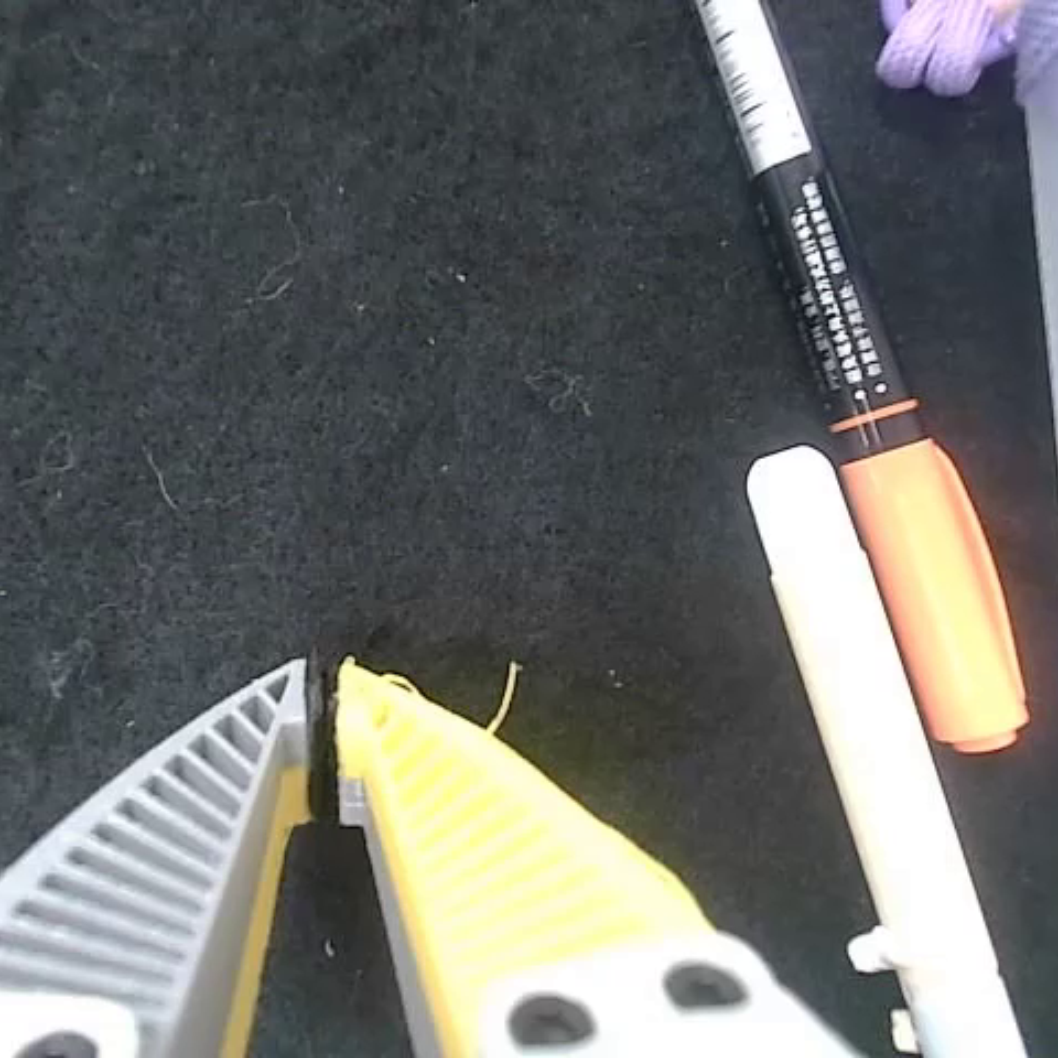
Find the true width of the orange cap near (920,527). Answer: 0.6 in
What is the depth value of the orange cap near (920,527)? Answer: 5.4 in
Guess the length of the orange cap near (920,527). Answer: 1.7 in
